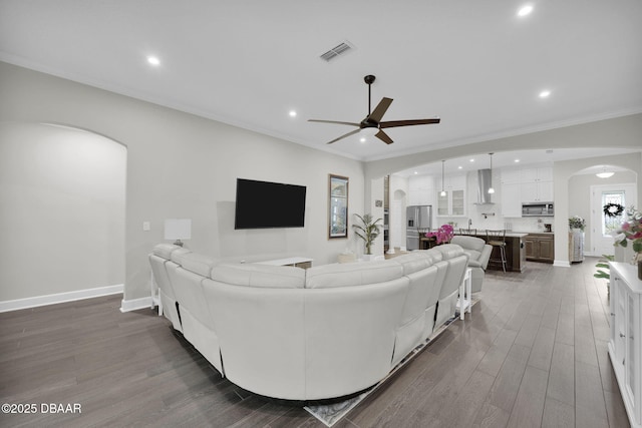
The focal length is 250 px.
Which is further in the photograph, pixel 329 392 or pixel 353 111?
pixel 353 111

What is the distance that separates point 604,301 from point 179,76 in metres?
6.87

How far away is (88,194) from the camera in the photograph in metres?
4.11

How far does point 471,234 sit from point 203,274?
23.5 ft

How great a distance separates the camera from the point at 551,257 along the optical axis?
7.07m

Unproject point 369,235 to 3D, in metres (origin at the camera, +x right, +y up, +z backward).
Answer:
(1.29, -0.56, -6.70)

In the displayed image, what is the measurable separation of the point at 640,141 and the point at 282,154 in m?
5.65

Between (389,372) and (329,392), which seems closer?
(329,392)

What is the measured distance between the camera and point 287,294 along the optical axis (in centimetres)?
149

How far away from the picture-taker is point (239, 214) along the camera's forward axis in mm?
4332

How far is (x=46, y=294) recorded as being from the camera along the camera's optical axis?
3.67 m

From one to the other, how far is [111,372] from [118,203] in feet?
10.7

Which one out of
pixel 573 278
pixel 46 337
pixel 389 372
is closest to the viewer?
pixel 389 372

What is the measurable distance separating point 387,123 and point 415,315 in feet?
6.90

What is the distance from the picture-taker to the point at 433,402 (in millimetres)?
1769

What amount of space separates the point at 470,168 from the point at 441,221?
211 cm

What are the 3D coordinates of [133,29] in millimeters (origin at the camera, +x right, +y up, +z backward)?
(-1725, 1702, -2326)

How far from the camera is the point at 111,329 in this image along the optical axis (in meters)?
2.87

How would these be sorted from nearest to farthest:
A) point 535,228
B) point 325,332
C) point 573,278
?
1. point 325,332
2. point 573,278
3. point 535,228

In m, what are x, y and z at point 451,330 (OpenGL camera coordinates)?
(1.53, -1.36, -2.95)

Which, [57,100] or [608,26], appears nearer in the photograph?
[608,26]

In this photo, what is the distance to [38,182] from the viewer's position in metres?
3.69

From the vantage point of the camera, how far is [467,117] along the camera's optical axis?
423 cm
